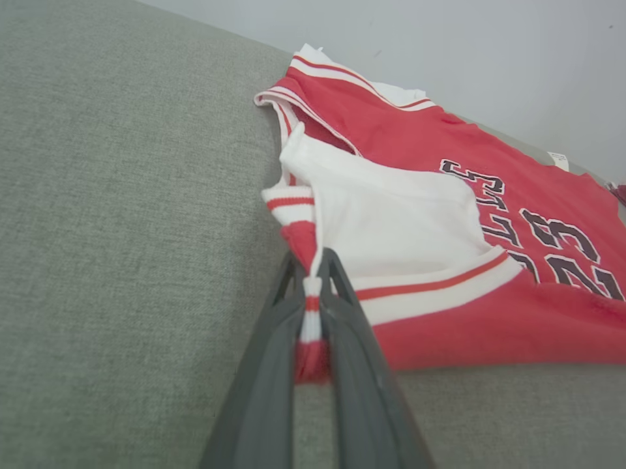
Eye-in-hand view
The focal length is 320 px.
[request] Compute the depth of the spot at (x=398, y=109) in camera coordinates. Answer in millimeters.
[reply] Close to 309 millimeters.
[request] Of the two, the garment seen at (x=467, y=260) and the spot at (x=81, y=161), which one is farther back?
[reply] That's the garment seen at (x=467, y=260).
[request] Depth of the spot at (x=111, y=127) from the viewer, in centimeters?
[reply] 16.2 centimeters, roughly.
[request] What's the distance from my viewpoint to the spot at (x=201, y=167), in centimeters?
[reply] Around 16.7 centimeters.
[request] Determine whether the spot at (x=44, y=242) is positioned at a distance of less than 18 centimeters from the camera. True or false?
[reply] True
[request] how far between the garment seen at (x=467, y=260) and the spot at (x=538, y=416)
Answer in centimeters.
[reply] Somewhere around 8.8 centimeters.
